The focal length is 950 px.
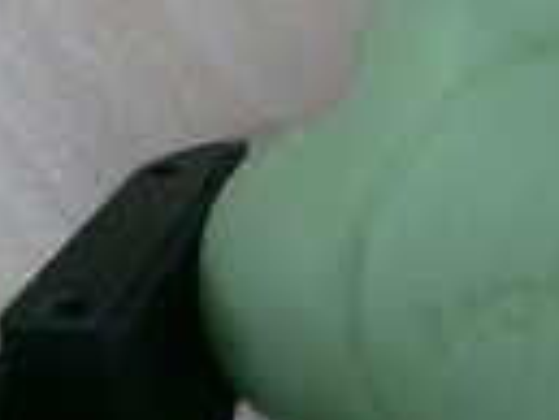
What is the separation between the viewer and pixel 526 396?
64mm

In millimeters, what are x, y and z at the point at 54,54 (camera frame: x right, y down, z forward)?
(-25, -18, 113)

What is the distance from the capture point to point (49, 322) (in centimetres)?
7.0

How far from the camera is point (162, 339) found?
76mm

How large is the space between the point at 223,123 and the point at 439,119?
0.048 m

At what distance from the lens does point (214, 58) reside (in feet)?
0.360

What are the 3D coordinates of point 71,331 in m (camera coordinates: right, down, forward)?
(-0.014, 0.008, 0.069)

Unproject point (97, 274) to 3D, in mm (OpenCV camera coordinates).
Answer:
(-13, 5, 75)

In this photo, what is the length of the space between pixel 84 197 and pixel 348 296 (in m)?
0.053

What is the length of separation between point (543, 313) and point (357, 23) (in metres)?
0.053

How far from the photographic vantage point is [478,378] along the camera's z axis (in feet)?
0.211

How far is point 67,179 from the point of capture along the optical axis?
11.3cm

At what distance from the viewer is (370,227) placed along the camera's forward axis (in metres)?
0.067

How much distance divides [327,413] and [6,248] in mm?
57

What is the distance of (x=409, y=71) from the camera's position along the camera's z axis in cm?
6.7

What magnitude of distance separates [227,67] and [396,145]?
0.152ft

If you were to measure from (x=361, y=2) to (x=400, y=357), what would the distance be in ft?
0.173

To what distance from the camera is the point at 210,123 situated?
110 mm
